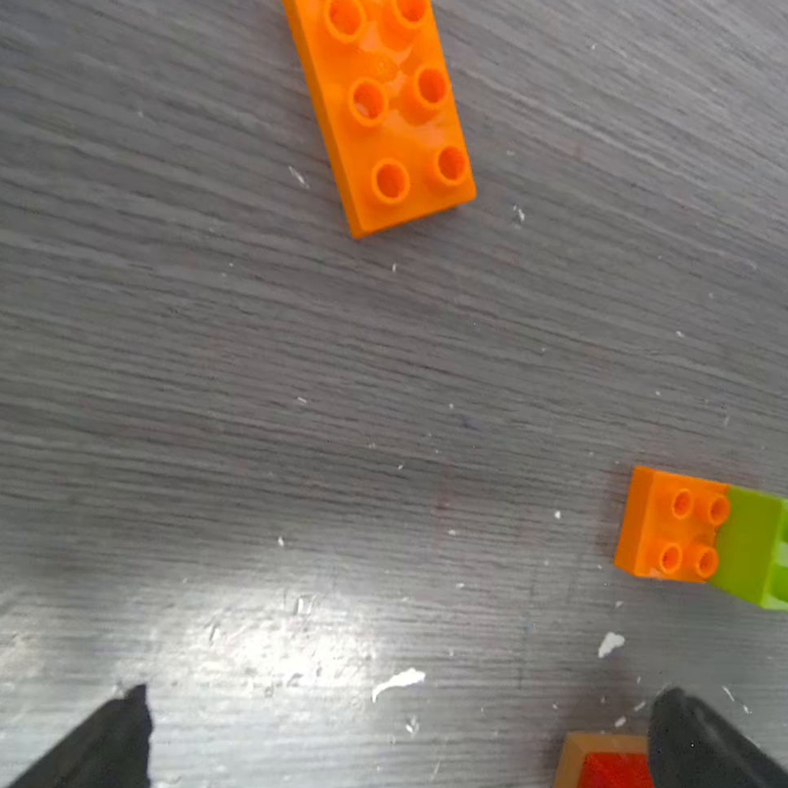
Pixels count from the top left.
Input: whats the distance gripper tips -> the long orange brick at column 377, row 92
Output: 121 mm
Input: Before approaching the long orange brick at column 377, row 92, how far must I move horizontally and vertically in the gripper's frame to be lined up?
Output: left 3 mm, then up 95 mm
